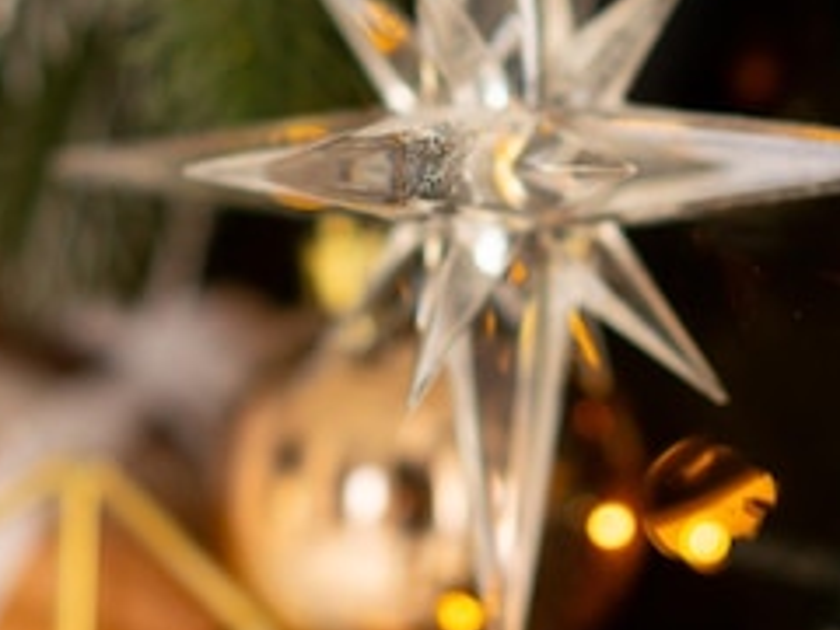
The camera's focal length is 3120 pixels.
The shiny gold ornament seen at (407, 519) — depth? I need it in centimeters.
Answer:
about 44.7 centimetres
